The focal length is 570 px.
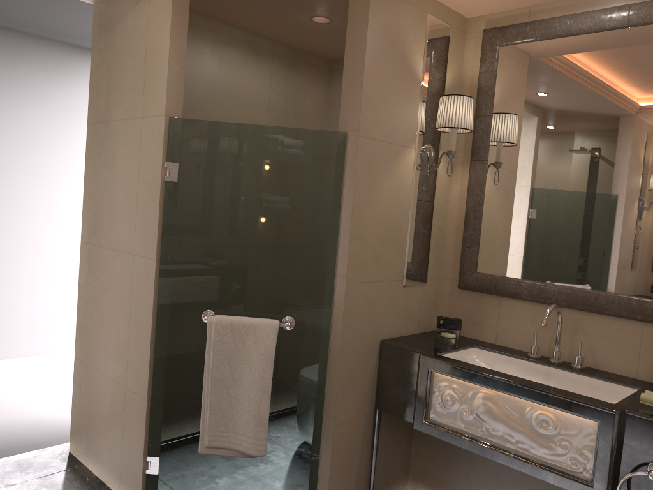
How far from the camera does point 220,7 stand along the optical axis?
3095mm

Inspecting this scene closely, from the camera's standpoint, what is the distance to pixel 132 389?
2.63 metres

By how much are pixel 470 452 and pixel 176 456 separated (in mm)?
3341

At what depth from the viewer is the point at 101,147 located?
114 inches

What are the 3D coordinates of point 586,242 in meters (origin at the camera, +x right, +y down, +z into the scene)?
(1.15, -0.01, 2.49)

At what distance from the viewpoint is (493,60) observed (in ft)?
9.17

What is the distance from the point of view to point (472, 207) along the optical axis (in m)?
2.86

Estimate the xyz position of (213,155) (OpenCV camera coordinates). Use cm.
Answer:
(-117, -93, 586)

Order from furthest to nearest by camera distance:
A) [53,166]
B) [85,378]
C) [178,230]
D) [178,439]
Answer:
[178,230] > [178,439] > [53,166] > [85,378]

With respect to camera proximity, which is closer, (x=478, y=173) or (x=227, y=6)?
(x=478, y=173)

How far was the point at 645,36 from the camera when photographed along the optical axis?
7.67ft

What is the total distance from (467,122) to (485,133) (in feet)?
0.79

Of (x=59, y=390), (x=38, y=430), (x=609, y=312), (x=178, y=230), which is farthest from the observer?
(x=178, y=230)

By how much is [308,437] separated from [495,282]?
2907mm

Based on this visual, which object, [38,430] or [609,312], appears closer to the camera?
[609,312]

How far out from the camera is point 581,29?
2501 millimetres

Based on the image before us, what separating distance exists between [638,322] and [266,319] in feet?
5.13

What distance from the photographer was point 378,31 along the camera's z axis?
245 centimetres

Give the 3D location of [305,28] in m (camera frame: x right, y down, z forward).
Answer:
(-0.12, -1.27, 3.33)

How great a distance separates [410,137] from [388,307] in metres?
0.82

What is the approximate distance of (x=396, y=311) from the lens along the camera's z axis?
9.05 feet

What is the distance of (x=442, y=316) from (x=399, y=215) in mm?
583

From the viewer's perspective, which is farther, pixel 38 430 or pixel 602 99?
pixel 38 430
